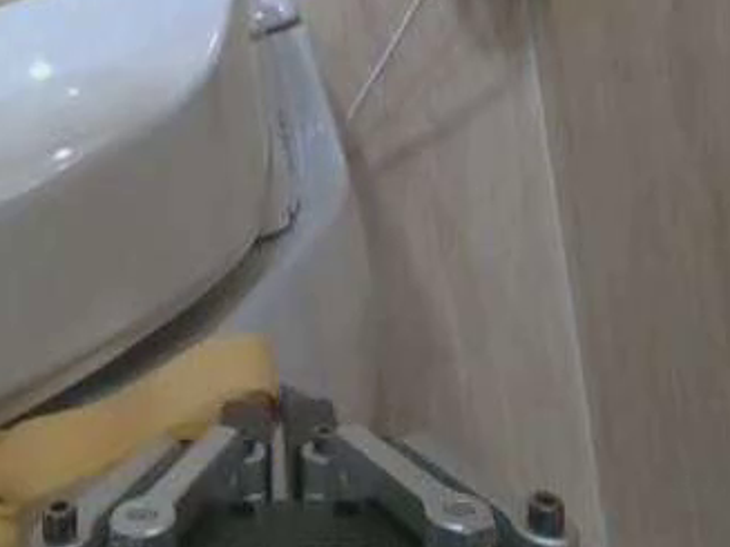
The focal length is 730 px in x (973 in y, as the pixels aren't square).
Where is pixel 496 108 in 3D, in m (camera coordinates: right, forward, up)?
(0.115, 0.666, 0.112)

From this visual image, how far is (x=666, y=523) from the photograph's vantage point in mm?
563

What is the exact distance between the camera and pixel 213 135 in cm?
31.1

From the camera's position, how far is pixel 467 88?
675 millimetres

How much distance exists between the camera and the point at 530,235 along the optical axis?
0.66m

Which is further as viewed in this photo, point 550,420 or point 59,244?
point 550,420

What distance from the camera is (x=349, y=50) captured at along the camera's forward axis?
0.68 metres

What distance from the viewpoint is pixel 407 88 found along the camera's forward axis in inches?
26.82

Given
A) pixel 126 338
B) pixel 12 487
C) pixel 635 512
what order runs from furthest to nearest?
pixel 635 512
pixel 126 338
pixel 12 487

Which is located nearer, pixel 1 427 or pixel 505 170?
pixel 1 427

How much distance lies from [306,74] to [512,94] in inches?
7.49

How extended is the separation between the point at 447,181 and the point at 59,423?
0.51m

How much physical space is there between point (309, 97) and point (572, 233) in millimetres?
234

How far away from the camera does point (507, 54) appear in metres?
0.66

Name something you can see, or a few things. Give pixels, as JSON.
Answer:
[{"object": "yellow strap", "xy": [90, 436]}]

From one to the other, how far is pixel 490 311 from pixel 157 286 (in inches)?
17.80

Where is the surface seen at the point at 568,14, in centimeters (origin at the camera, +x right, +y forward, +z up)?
(15.0, 56.3, 14.7)

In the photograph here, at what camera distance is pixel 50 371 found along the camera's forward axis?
227 mm
